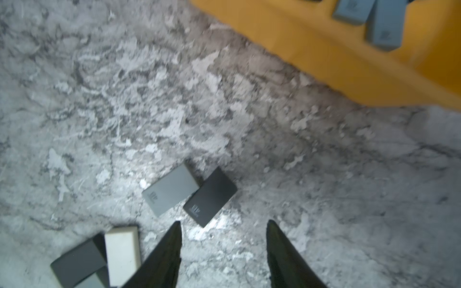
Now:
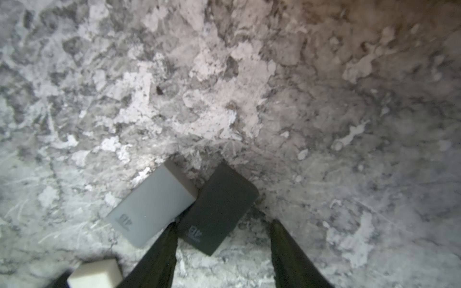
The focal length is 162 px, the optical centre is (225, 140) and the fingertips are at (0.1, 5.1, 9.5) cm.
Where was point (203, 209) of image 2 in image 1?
[203, 195]
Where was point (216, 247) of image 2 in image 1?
[207, 224]
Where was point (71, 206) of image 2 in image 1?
[116, 184]
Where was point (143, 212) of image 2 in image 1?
[165, 192]
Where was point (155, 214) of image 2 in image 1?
[173, 195]
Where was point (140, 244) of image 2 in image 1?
[158, 214]
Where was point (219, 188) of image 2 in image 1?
[214, 184]
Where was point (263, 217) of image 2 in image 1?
[240, 208]
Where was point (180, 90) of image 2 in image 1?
[199, 122]
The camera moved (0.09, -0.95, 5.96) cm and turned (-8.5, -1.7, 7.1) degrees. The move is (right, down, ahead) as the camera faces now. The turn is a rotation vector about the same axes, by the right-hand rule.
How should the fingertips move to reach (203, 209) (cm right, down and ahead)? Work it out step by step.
In image 1: (203, 195)
Lens distortion: small
Corrected for the turn = (203, 195) rotated by (8.5, 1.7, -7.1) degrees = (214, 171)
Parallax in y = 171 - 209 = -38 px
Pixels from centre = 171 - 140 = 31 px
Depth = (focal length * move down - pixels from centre * move ahead) / parallax = (162 * (-0.95) - 31 * 5.96) / (-38) = (-153.9 - 184.76) / (-38) = -338.66 / (-38) = 8.9 cm
Right of the camera ≈ -1.2 cm
Down from the camera ≈ 3.6 cm
Offset = (right, down, depth) - fingertips = (-1.2, 3.6, 8.9) - (0.1, 5.1, 9.5) = (-1.3, -1.5, -0.6) cm
Between the fingers? maybe
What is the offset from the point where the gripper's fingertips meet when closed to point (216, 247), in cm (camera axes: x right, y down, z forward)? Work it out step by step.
In image 1: (207, 224)
Lens distortion: small
Corrected for the turn = (207, 224) rotated by (8.5, 1.7, -7.1) degrees = (221, 197)
Parallax in y = 197 - 247 = -50 px
Pixels from centre = 197 - 140 = 57 px
Depth = (focal length * move down - pixels from centre * move ahead) / parallax = (162 * (-0.95) - 57 * 5.96) / (-50) = (-153.9 - 339.72) / (-50) = -493.62 / (-50) = 9.9 cm
Right of the camera ≈ -0.5 cm
Down from the camera ≈ 6.1 cm
Offset = (right, down, depth) - fingertips = (-0.5, 6.1, 9.9) - (0.1, 5.1, 9.5) = (-0.6, 1.0, 0.4) cm
Between the fingers? maybe
